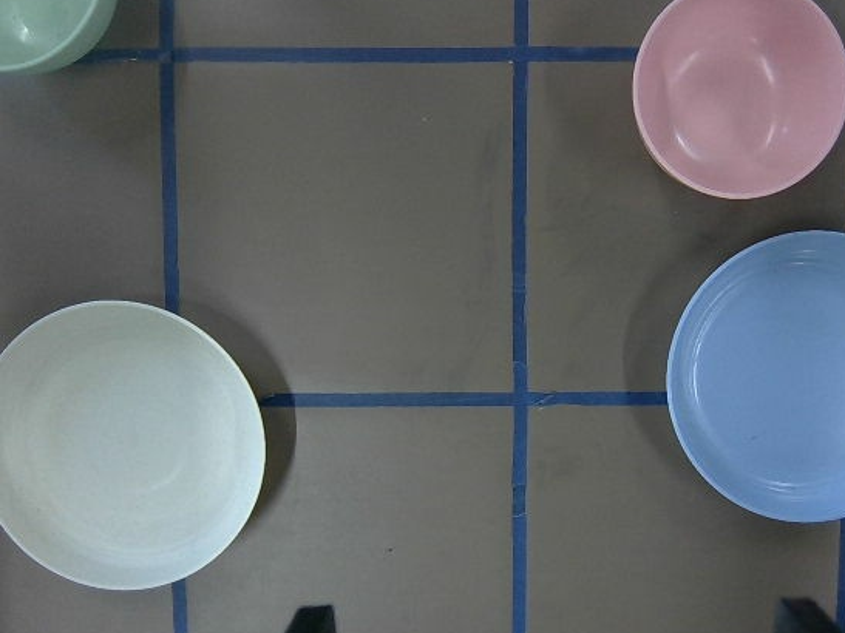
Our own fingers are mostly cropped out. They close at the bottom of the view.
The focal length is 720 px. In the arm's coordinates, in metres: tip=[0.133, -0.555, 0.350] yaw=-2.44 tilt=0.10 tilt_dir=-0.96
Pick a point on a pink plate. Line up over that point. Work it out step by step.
Pink plate: pixel (743, 81)
Spot straight below the gripper: (512, 434)
Offset right in the picture ≈ 0.163 m
Offset up in the picture ≈ 0.242 m
Picture right, in the arm's axes = (cos(yaw), sin(yaw)) = (cos(-2.44), sin(-2.44)) = (-0.764, -0.645)
Picture up, in the arm's axes = (-sin(yaw), cos(yaw)) = (0.645, -0.764)
Move = offset right × picture right + offset up × picture up = 0.163 × (-0.764, -0.645) + 0.242 × (0.645, -0.764) = (0.032, -0.290) m
Target = tip + move = (0.133, -0.555) + (0.032, -0.290) = (0.165, -0.845) m
Distance to move = √(0.032² + (-0.290)²) = 0.292 m
Lined up before moving (within 0.02 m)? 0.292 ≥ 0.02, so no
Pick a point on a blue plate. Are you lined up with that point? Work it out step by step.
Blue plate: pixel (811, 371)
Spot straight below the gripper: (512, 434)
Offset right in the picture ≈ 0.214 m
Offset up in the picture ≈ 0.041 m
Picture right, in the arm's axes = (cos(yaw), sin(yaw)) = (cos(-2.44), sin(-2.44)) = (-0.764, -0.645)
Picture up, in the arm's axes = (-sin(yaw), cos(yaw)) = (0.645, -0.764)
Move = offset right × picture right + offset up × picture up = 0.214 × (-0.764, -0.645) + 0.041 × (0.645, -0.764) = (-0.137, -0.169) m
Target = tip + move = (0.133, -0.555) + (-0.137, -0.169) = (-0.004, -0.724) m
Distance to move = √((-0.137)² + (-0.169)²) = 0.218 m
Lined up (within 0.02 m)? 0.218 ≥ 0.02, so no
